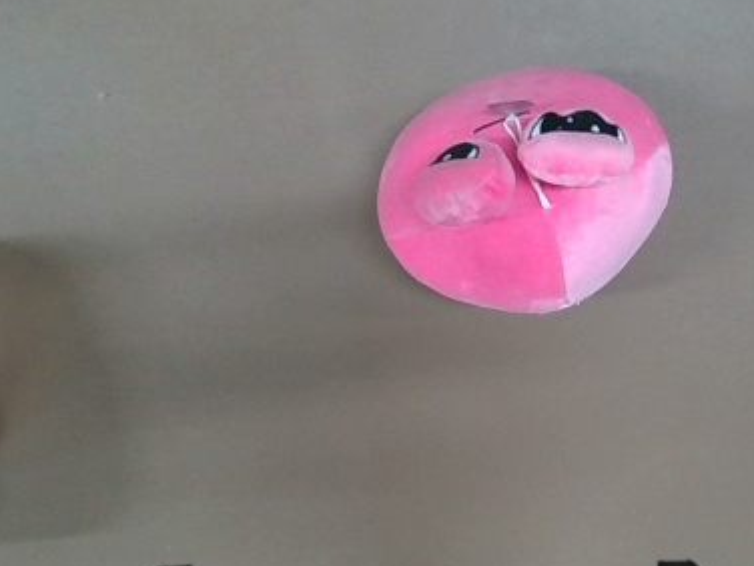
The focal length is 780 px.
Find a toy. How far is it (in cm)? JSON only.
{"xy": [526, 183], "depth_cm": 40.6}
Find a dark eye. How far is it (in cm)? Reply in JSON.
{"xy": [588, 123], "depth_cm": 39.9}
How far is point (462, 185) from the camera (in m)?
0.38
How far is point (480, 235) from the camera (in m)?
0.43
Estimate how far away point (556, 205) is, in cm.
41.1
